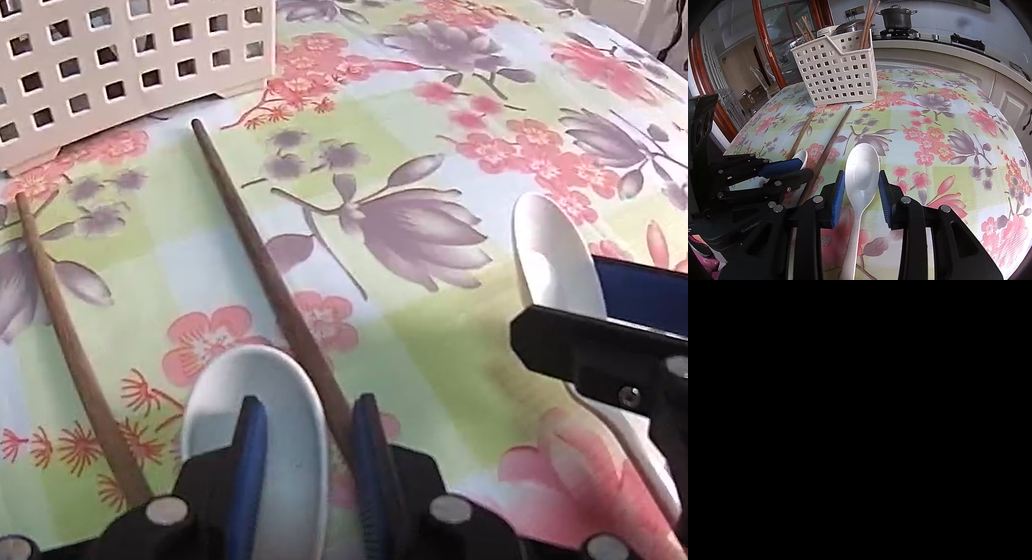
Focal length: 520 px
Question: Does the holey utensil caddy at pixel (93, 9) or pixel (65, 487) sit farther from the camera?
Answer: The holey utensil caddy at pixel (93, 9)

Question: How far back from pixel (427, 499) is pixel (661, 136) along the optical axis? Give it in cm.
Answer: 17.5 cm

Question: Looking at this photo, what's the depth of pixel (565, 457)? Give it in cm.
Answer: 13.7 cm

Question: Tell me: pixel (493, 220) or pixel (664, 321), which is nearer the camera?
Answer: Pixel (664, 321)

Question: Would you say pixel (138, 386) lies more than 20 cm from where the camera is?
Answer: No

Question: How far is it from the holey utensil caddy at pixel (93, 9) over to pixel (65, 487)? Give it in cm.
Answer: 17.1 cm

